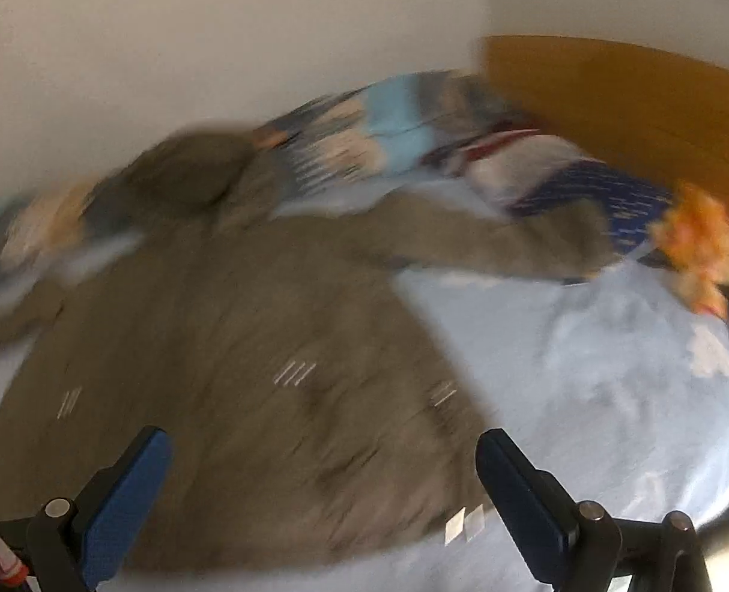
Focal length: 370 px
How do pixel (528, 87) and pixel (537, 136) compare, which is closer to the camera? pixel (537, 136)
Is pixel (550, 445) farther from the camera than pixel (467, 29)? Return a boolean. False
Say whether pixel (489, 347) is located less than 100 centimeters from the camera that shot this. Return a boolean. True
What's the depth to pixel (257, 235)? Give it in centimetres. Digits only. 50.8
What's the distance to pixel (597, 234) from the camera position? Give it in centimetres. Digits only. 49.2
